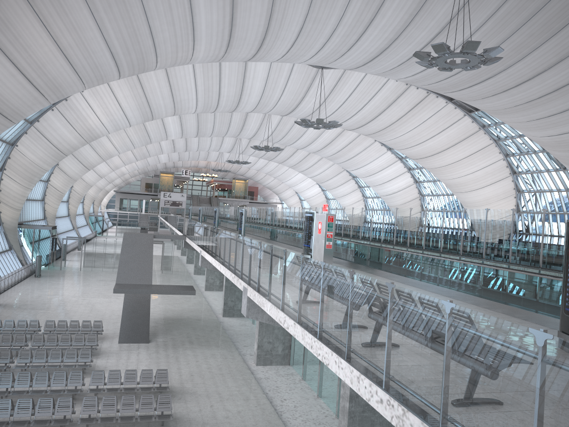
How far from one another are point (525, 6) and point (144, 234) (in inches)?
958

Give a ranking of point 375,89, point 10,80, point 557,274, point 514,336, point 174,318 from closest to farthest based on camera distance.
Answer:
point 514,336 → point 557,274 → point 10,80 → point 174,318 → point 375,89

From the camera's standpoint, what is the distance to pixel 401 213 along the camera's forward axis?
56.7ft

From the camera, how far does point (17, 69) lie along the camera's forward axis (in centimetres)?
2296

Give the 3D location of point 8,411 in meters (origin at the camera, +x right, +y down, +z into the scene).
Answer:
(-7.78, 5.57, 13.90)

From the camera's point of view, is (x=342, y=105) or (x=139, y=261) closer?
(x=139, y=261)

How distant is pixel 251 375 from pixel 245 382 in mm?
939

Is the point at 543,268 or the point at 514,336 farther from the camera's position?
the point at 543,268

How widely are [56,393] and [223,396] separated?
5.54 m

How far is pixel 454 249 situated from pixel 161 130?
51568mm

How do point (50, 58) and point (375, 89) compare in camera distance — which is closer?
point (50, 58)

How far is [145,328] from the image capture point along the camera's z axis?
985 inches

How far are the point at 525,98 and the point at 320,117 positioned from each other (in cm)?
2095

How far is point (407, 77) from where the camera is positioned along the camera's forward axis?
34376mm

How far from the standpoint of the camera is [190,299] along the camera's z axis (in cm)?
3628

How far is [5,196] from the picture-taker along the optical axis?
40.6m

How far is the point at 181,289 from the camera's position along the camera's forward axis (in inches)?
892

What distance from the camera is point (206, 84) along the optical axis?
41.9 m

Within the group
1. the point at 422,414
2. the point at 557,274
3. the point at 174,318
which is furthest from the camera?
the point at 174,318

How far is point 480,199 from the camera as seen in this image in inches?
2110

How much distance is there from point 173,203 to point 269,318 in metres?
20.2

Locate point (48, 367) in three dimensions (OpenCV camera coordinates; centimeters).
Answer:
(-877, 573, 1831)

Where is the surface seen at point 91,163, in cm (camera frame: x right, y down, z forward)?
(-2360, -610, 6039)
